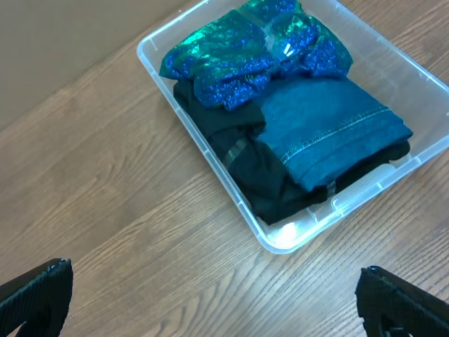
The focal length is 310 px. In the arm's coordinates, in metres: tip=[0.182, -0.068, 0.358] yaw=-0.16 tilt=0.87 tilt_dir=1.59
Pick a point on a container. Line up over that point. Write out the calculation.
Container: pixel (437, 113)
Going straight down, the gripper lands at: (270, 292)
Error right in the picture ≈ 0.217 m
Error up in the picture ≈ 0.198 m
Picture right, in the arm's axes = (cos(yaw), sin(yaw)) = (cos(-0.16), sin(-0.16)) = (0.987, -0.159)
Picture up, in the arm's axes = (-sin(yaw), cos(yaw)) = (0.159, 0.987)
Move = error right × picture right + error up × picture up = 0.217 × (0.987, -0.159) + 0.198 × (0.159, 0.987) = (0.246, 0.161) m
Goal = tip + move = (0.182, -0.068) + (0.246, 0.161) = (0.428, 0.093) m
Distance to move = √(0.246² + 0.161²) = 0.294 m
Lined up already (within 0.02 m)? 0.294 ≥ 0.02, so no
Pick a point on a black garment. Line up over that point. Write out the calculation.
Black garment: pixel (277, 197)
Going straight down, the gripper lands at: (270, 292)
Error right in the picture ≈ 0.020 m
Error up in the picture ≈ 0.115 m
Picture right, in the arm's axes = (cos(yaw), sin(yaw)) = (cos(-0.16), sin(-0.16)) = (0.987, -0.159)
Picture up, in the arm's axes = (-sin(yaw), cos(yaw)) = (0.159, 0.987)
Move = error right × picture right + error up × picture up = 0.020 × (0.987, -0.159) + 0.115 × (0.159, 0.987) = (0.038, 0.110) m
Goal = tip + move = (0.182, -0.068) + (0.038, 0.110) = (0.220, 0.042) m
Distance to move = √(0.038² + 0.110²) = 0.116 m
Lined up already (within 0.02 m)? 0.116 ≥ 0.02, so no
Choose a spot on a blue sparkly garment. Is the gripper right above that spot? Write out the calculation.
Blue sparkly garment: pixel (267, 42)
Going straight down, the gripper lands at: (270, 292)
Error right in the picture ≈ 0.022 m
Error up in the picture ≈ 0.308 m
Picture right, in the arm's axes = (cos(yaw), sin(yaw)) = (cos(-0.16), sin(-0.16)) = (0.987, -0.159)
Picture up, in the arm's axes = (-sin(yaw), cos(yaw)) = (0.159, 0.987)
Move = error right × picture right + error up × picture up = 0.022 × (0.987, -0.159) + 0.308 × (0.159, 0.987) = (0.071, 0.300) m
Goal = tip + move = (0.182, -0.068) + (0.071, 0.300) = (0.253, 0.232) m
Distance to move = √(0.071² + 0.300²) = 0.308 m
Lined up (within 0.02 m)? 0.308 ≥ 0.02, so no
